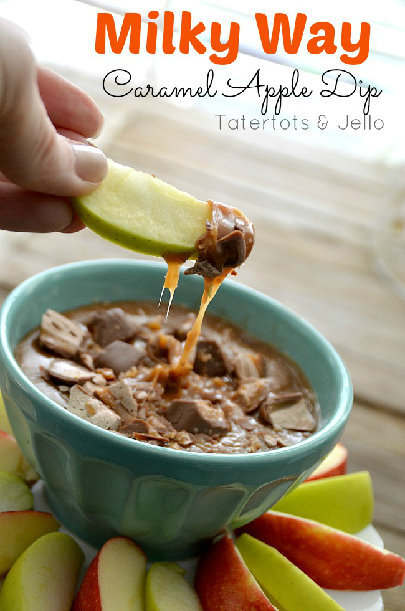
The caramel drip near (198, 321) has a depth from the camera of 39.9 centimeters.
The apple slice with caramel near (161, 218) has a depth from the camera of 35.8 centimeters.
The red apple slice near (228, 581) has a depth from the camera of 35.5 centimeters.
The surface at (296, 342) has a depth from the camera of 42.5 centimeters.
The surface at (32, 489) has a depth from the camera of 39.3 centimeters.
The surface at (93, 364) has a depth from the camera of 39.8 centimeters.
